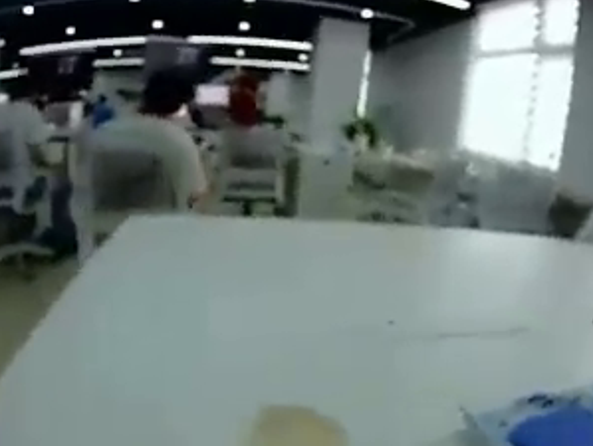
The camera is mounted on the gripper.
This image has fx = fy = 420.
1. In this picture, how far from the camera is the surface at (229, 286)? Roughly is fine.
Close to 25 inches.
2. How far is the surface at (102, 276) from where the picture was taken? Roughly is fine.
25 inches or so.
3. Find the distance between the surface at (332, 262) and the camera. Roughly is fine.
That's 31 inches.
